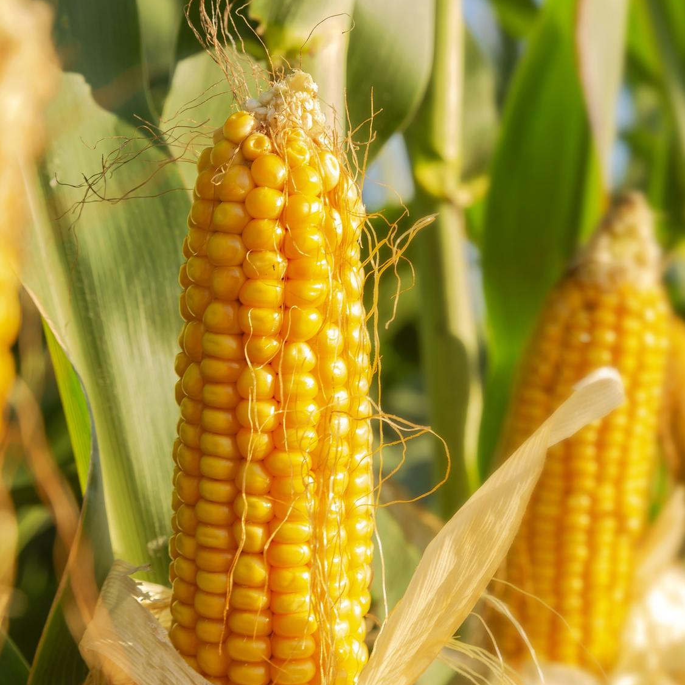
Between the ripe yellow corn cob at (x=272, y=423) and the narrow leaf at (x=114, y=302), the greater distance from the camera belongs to the narrow leaf.
